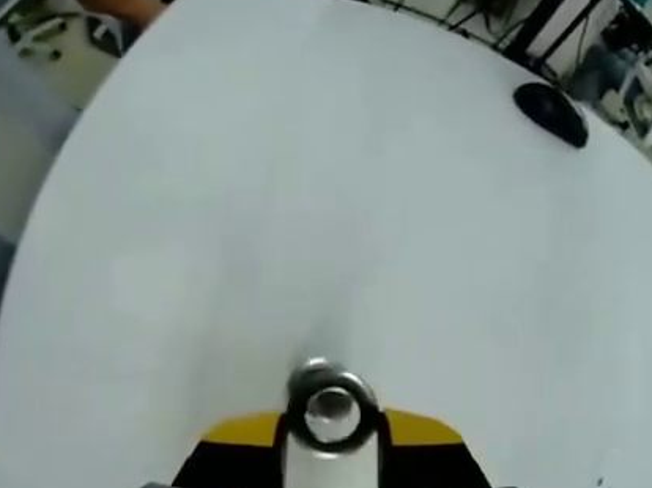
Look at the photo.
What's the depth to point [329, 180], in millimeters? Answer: 239 mm.
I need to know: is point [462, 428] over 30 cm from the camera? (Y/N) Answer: N.
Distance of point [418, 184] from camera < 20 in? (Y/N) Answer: Y.
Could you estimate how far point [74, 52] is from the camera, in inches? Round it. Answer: 26 in.
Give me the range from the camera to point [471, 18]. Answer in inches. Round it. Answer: 63 in.
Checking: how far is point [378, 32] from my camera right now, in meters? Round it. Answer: 0.31 m.
